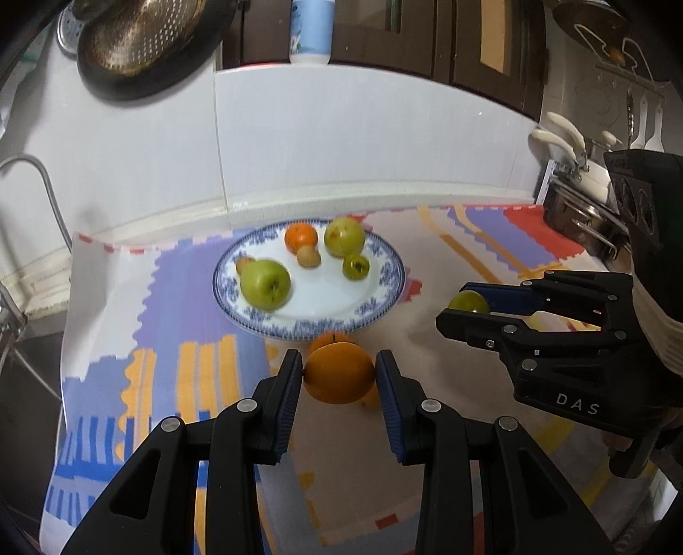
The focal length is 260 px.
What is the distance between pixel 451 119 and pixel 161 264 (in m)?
0.513

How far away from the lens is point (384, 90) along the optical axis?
296 mm

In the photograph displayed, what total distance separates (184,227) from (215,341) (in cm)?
20.4

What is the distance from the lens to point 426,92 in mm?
309

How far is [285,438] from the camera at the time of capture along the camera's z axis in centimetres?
7.3

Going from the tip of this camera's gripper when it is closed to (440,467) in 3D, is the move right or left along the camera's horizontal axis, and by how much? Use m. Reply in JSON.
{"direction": "right", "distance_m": 0.025}

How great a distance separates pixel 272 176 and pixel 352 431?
0.332m

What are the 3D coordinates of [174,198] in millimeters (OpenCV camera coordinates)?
(-235, -132, 306)

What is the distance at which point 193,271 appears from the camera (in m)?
0.298

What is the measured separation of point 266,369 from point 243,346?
0.033 metres

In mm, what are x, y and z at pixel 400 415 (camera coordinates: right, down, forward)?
(19, 38, 72)

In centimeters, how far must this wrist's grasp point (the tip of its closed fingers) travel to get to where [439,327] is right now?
6.4

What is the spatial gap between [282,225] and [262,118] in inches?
6.19

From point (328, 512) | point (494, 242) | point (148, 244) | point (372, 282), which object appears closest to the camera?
point (328, 512)

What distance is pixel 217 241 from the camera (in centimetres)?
34.1

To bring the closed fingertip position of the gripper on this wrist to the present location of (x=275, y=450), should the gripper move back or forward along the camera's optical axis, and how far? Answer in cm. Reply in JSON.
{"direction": "back", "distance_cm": 6.8}

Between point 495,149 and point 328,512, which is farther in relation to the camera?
point 495,149

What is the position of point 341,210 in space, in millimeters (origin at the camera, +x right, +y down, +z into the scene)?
(5, -124, 395)

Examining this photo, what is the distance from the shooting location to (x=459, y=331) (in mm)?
137

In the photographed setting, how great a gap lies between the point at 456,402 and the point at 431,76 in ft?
1.704

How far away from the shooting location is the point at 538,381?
75 mm

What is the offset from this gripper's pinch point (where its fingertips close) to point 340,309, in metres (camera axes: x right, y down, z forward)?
(0.002, -0.016, 0.125)

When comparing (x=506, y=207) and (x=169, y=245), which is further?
(x=506, y=207)

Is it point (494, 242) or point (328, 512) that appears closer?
point (328, 512)

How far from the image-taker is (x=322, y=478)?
14.1 centimetres

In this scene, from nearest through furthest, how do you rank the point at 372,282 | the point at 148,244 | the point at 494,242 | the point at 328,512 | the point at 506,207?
the point at 328,512, the point at 372,282, the point at 148,244, the point at 494,242, the point at 506,207

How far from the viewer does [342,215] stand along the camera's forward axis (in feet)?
1.309
